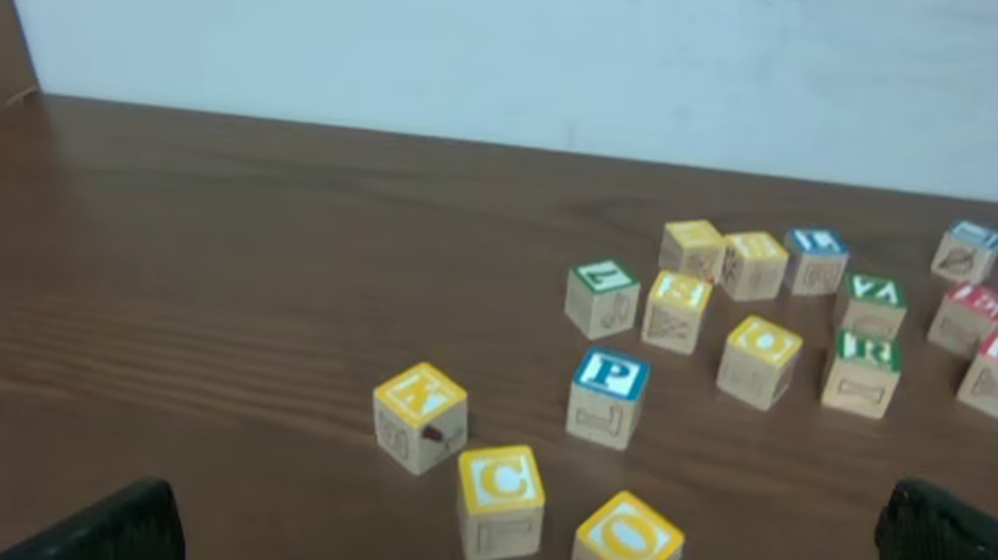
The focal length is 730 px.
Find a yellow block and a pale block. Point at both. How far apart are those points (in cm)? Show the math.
Yellow block: at (503, 487), depth ≈ 27.6 cm
Pale block: at (760, 346), depth ≈ 35.8 cm
Offset across the image ≈ 13.2 cm
Depth offset = 35.8 - 27.6 = 8.2 cm
Straight-line distance = √(offset across the image² + depth offset²) = √(13.2² + 8.2²) = 15.5 cm
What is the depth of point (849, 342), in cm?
36.6
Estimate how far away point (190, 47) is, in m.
0.63
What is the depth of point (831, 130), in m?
0.58
